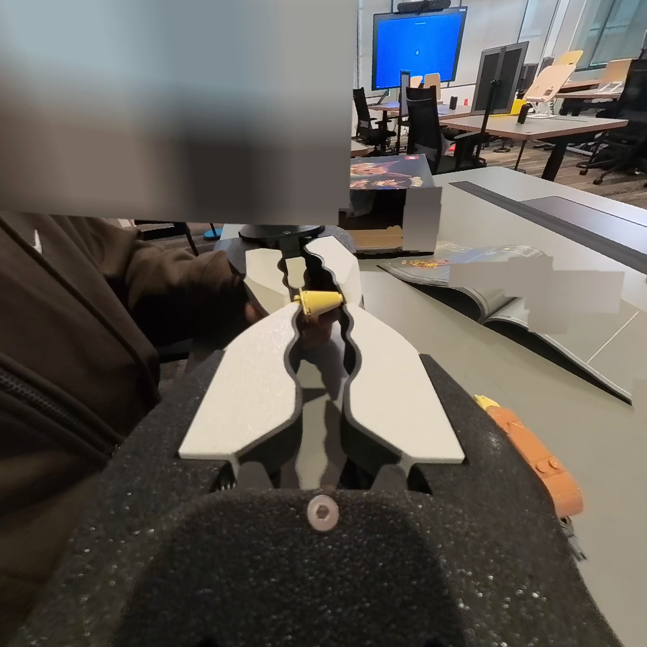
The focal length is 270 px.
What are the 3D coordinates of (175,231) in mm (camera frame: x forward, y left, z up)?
(1659, 907, 561)

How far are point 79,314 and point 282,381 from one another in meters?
0.183

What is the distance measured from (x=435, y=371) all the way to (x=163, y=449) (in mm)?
80

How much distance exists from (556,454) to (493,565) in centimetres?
21.3

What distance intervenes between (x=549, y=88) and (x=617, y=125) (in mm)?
610

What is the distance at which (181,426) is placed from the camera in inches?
2.71

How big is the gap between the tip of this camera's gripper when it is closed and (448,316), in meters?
0.226

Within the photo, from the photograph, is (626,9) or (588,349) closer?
(588,349)

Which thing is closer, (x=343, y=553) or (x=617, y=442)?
(x=343, y=553)

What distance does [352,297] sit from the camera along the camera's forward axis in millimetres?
154

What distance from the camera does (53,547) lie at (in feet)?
0.446

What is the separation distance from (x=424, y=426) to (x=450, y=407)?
0.011 meters

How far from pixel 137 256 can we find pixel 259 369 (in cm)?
31.8

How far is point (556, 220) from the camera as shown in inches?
18.79

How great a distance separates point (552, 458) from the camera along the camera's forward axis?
15.0 cm

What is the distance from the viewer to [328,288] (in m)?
0.177

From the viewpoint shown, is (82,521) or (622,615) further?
(622,615)

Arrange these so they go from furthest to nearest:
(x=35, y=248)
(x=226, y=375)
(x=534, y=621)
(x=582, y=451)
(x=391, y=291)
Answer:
(x=391, y=291), (x=582, y=451), (x=35, y=248), (x=226, y=375), (x=534, y=621)

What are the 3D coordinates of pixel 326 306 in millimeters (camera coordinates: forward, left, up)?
(150, -1, 9)

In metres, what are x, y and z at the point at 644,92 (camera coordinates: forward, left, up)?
(2.505, -2.965, 2.135)

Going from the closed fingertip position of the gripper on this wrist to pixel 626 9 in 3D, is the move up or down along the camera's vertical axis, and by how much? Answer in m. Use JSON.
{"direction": "up", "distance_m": 5.687}

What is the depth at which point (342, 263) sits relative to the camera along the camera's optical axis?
0.589 feet

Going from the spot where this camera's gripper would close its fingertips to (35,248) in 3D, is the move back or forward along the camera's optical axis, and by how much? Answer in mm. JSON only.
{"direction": "forward", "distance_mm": 28}

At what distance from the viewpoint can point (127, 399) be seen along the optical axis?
0.689 feet

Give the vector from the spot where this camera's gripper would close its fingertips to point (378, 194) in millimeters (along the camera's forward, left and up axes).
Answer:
(414, -114, 257)

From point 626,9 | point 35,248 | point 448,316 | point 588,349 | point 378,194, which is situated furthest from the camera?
point 626,9

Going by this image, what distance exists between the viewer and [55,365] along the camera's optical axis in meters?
0.160
